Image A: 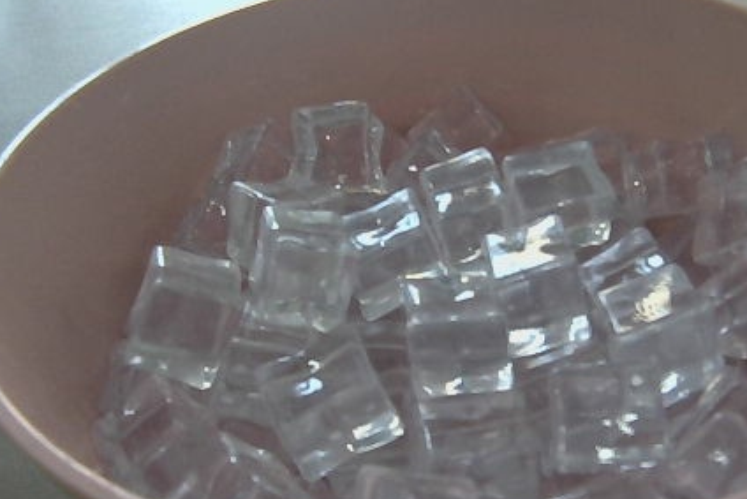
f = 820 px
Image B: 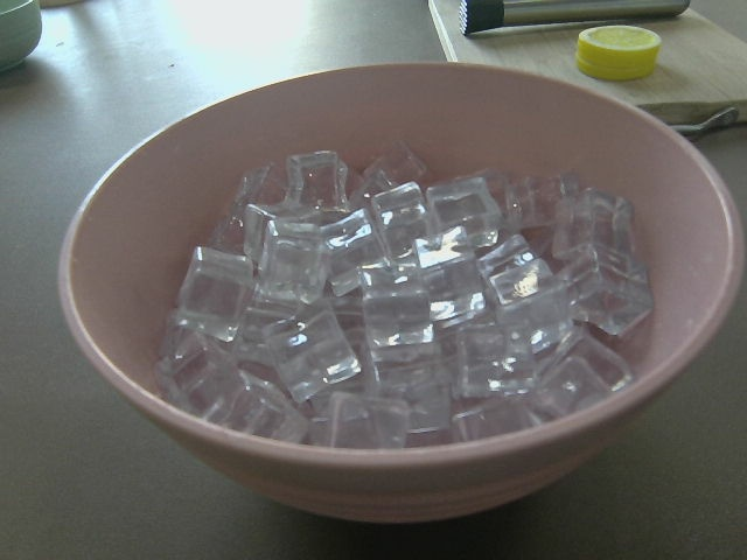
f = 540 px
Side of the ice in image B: left.
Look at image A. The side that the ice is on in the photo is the left.
